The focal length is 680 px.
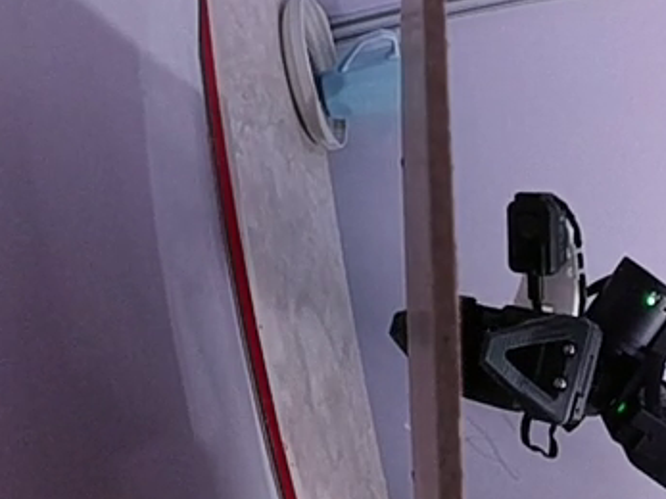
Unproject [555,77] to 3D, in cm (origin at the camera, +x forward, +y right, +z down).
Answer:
(85.7, 29.5, -23.3)

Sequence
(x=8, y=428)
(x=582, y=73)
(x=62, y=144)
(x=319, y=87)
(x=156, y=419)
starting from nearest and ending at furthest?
1. (x=8, y=428)
2. (x=62, y=144)
3. (x=156, y=419)
4. (x=319, y=87)
5. (x=582, y=73)

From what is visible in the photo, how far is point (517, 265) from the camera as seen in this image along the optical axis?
17.73 inches

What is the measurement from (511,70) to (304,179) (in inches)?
14.68

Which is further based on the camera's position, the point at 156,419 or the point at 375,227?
the point at 375,227

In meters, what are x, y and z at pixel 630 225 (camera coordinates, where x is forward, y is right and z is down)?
(0.804, 0.377, -0.030)

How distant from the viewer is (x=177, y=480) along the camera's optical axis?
288mm

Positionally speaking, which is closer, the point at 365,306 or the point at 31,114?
the point at 31,114

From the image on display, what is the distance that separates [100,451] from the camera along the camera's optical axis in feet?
0.780

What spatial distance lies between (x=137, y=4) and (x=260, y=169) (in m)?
0.221

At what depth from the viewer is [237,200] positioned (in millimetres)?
477

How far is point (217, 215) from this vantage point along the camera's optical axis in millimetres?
413

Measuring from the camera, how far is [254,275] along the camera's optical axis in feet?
1.573

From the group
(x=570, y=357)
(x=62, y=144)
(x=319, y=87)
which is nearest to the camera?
(x=62, y=144)

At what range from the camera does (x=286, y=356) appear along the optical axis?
1.696 ft

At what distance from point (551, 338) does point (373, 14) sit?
0.631m

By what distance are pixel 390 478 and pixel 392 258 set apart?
0.879 ft

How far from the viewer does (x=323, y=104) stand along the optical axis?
0.781 m

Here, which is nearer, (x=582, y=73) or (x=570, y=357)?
(x=570, y=357)

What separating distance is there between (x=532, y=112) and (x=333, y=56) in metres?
0.273

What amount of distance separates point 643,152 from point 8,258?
80.1 centimetres

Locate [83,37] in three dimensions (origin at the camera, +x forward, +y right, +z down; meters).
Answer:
(0.278, -0.113, -0.092)

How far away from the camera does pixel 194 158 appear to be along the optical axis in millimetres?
393
